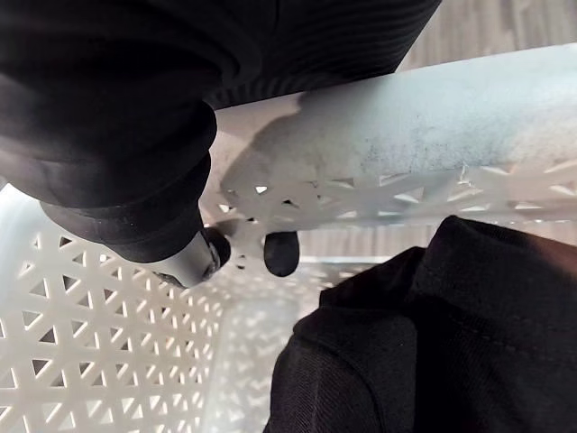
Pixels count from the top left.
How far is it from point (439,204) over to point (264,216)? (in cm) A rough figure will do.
6 cm
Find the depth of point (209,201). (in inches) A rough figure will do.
4 in
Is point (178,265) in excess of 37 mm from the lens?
Yes
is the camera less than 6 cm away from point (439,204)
No
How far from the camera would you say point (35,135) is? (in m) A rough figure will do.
0.04 m
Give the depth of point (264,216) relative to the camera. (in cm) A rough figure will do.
11 cm
